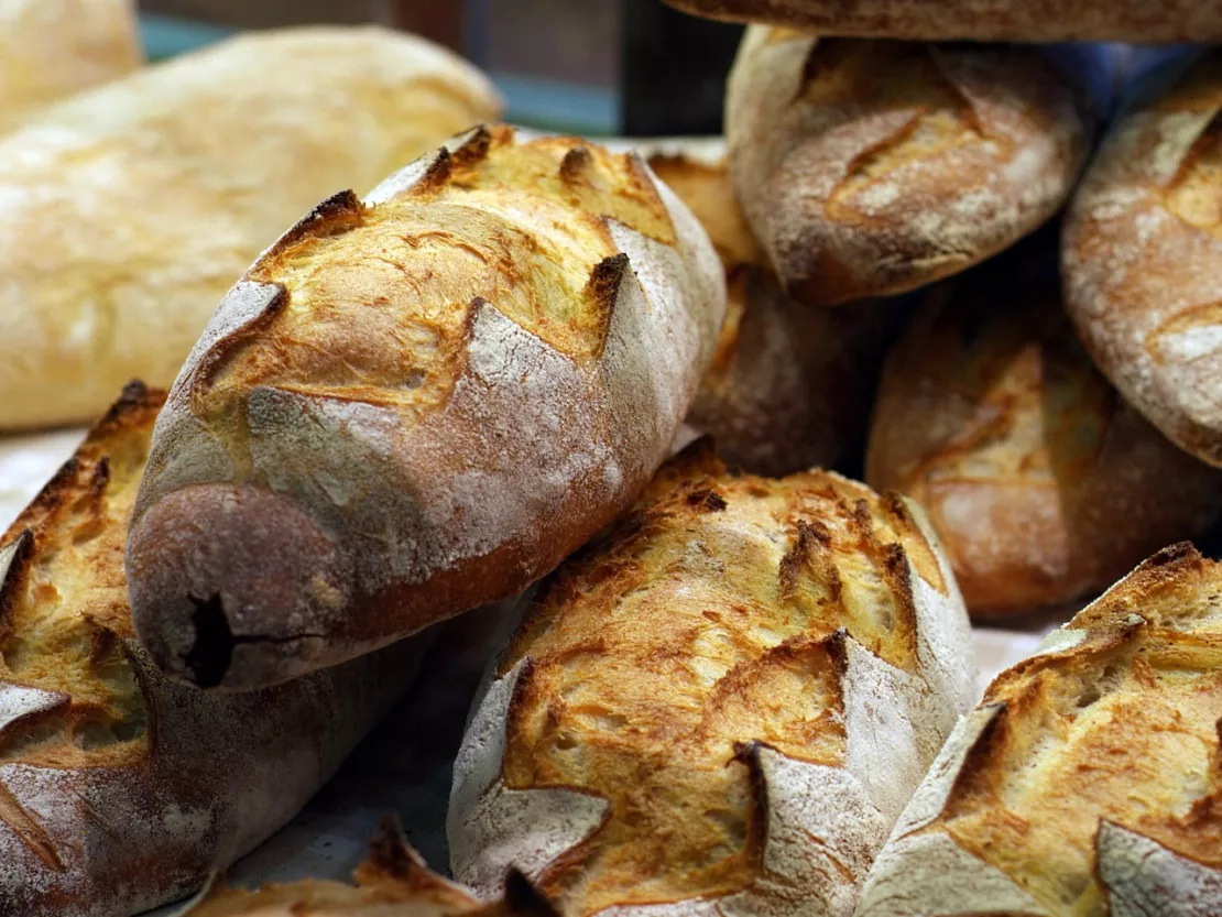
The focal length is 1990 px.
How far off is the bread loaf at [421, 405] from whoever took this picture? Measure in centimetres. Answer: 62.5 centimetres
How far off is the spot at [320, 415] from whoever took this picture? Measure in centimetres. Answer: 61.1 centimetres
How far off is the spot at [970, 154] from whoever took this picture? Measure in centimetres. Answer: 82.5 centimetres
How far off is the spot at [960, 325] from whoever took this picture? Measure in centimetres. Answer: 91.6 centimetres
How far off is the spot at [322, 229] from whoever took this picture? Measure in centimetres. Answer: 68.9 centimetres
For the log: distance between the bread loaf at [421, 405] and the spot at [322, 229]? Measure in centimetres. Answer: 9.8 centimetres
